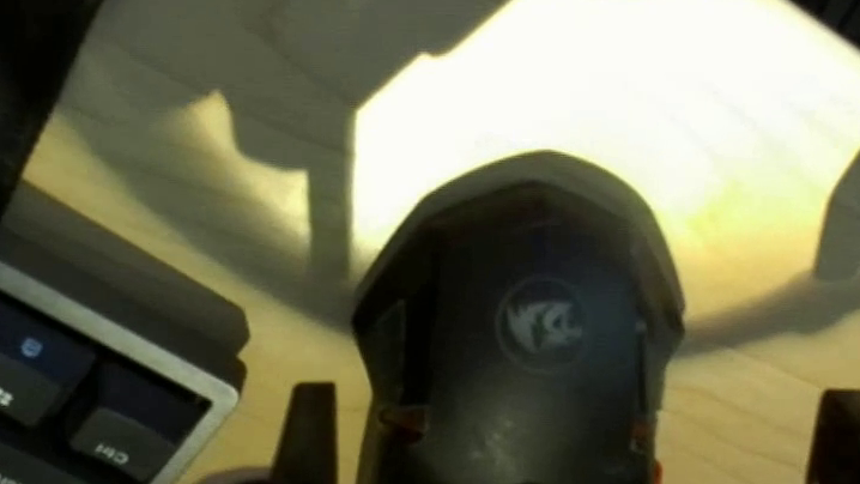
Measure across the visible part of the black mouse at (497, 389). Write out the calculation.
Real size ≈ 5.8 cm
Endpoints: (368, 371), (657, 412)
Size in pixels = √((657 − 368)² + (412 − 371)²) = 292 px
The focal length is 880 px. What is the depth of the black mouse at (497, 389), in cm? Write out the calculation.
Distance from the camera = focal length × real size ÷ size in pixels = 880 × 5.8 ÷ 292 = 17.5 cm
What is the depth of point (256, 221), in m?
0.185
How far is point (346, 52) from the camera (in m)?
0.165
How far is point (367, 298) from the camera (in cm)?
18.6
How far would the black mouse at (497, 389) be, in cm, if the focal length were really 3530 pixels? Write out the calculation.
Distance from the camera = focal length × real size ÷ size in pixels = 3530 × 5.8 ÷ 292 = 70.1 cm
